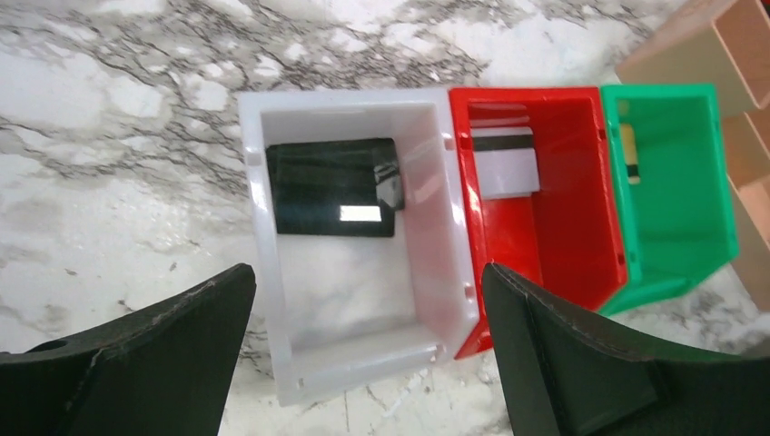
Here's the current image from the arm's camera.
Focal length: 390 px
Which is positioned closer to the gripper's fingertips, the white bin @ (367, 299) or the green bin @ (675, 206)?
white bin
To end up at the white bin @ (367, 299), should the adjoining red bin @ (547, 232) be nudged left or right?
left
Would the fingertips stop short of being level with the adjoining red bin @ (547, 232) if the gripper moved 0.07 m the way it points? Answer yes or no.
yes
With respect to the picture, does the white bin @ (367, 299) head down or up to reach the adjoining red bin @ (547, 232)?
up
